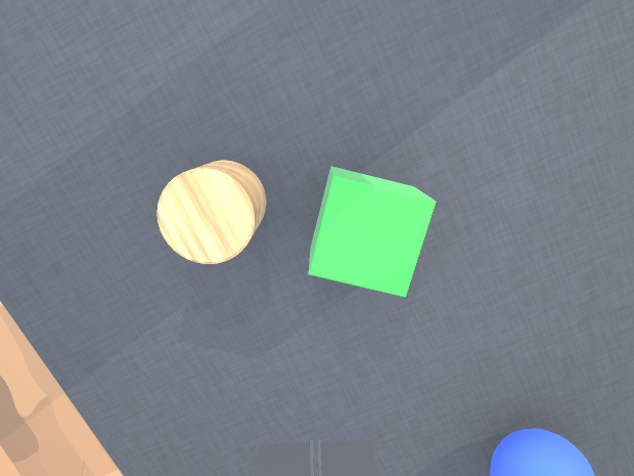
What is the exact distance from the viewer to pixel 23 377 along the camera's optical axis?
208mm

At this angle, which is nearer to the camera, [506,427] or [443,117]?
[443,117]

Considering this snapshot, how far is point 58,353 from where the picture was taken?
0.668ft

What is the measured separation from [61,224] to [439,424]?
19.8 centimetres

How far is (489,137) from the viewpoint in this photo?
17.7 cm

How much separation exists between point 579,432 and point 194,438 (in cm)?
18.9

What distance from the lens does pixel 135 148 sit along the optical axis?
179 millimetres

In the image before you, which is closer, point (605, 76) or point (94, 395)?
point (605, 76)

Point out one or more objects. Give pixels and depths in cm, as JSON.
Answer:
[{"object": "cube", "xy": [369, 231], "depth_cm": 15.0}, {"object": "cylinder", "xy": [212, 211], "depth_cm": 14.9}]

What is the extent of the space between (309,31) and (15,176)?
136mm

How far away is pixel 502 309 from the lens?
19.6 centimetres

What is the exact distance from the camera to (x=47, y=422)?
0.214 m

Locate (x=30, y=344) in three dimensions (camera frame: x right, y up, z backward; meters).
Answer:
(-0.135, -0.050, -0.203)

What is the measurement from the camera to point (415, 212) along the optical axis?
14.8 cm

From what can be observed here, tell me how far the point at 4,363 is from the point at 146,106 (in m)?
0.142

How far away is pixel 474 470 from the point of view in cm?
21.9

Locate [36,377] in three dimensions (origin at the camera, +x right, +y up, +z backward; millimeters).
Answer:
(-135, -67, -208)
